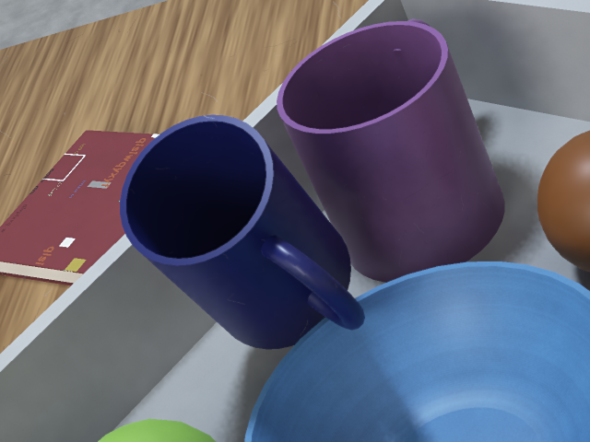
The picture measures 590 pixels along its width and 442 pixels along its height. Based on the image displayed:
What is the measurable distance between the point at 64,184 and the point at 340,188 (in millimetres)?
262

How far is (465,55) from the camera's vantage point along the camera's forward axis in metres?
0.752

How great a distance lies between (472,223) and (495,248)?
1.8 cm

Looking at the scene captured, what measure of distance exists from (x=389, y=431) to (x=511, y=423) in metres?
0.054

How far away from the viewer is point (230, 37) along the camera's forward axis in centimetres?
94.5

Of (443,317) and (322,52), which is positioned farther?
(322,52)

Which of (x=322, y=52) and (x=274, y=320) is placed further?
(x=322, y=52)

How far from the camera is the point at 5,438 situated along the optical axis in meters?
0.633

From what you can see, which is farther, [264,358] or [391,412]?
[264,358]

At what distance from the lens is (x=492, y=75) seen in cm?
74.8

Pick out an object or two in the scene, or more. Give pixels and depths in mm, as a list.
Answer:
- mug [210, 206]: 635 mm

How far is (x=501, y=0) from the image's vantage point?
0.703m

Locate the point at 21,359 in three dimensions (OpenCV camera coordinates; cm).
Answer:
(-12.4, 6.3, 63.0)

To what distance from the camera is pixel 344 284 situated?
0.627 meters

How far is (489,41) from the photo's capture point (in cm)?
73.0

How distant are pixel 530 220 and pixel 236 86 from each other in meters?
0.277

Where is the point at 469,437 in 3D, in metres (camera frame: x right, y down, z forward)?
(0.073, 0.091, 0.583)

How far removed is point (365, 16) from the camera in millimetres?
742
